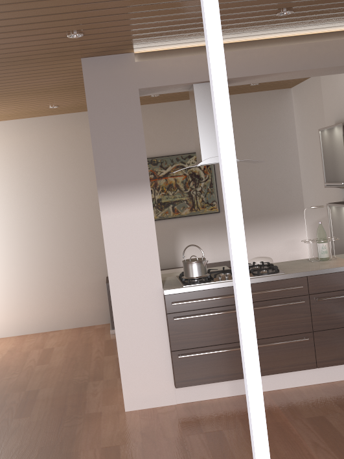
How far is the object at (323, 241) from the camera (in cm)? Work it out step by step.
Endpoints: (320, 221), (324, 260)
Physical size ≈ 32.2 cm
Size in pixels = √((324 − 320)² + (260 − 221)²) = 39 px
Focal length ≈ 570 px
Distance = focal length × physical size ÷ size in pixels = 570 × 32.2 ÷ 39 = 470.6 cm
